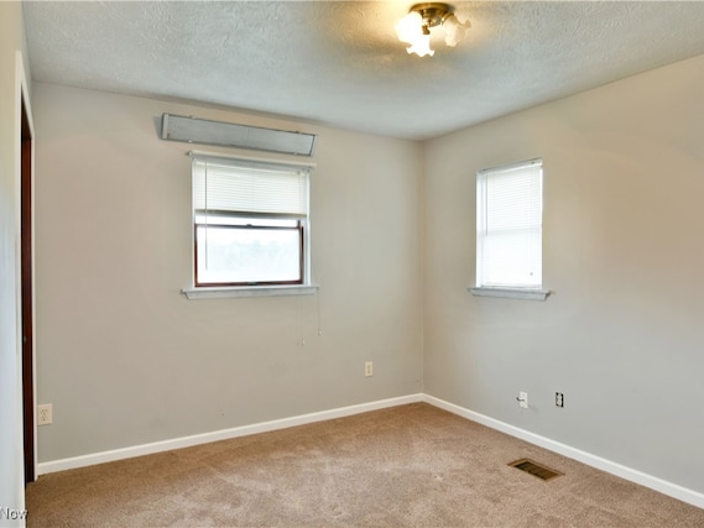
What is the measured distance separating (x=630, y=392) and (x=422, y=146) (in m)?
2.65

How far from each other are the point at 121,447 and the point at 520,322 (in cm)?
288

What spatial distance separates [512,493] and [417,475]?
56cm

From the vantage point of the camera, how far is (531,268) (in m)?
3.54

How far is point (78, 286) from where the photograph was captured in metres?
3.09

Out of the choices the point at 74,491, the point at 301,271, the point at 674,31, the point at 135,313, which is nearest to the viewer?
the point at 674,31

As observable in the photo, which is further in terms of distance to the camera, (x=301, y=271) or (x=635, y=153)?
(x=301, y=271)

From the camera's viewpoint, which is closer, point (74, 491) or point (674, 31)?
point (674, 31)

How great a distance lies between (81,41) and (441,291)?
3.16 m

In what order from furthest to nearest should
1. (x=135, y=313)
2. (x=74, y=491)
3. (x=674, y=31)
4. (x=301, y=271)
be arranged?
(x=301, y=271) > (x=135, y=313) > (x=74, y=491) > (x=674, y=31)

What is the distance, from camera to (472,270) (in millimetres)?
4006

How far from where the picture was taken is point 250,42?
8.00ft

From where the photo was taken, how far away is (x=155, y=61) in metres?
2.68

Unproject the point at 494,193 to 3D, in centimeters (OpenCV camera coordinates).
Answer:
(112, -55, 383)

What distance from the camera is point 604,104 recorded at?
3023 mm

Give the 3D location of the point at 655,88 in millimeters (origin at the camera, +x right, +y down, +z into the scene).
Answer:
(1727, -1001, 2770)

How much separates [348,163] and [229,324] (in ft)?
5.40

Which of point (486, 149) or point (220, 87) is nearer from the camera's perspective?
point (220, 87)

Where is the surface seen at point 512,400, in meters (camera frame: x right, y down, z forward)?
(1.20, 1.02, 3.65)

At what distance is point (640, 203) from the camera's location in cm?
285

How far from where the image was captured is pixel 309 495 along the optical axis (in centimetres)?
273

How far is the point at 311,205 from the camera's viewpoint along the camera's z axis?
3.94 meters

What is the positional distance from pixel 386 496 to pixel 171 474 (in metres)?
1.33
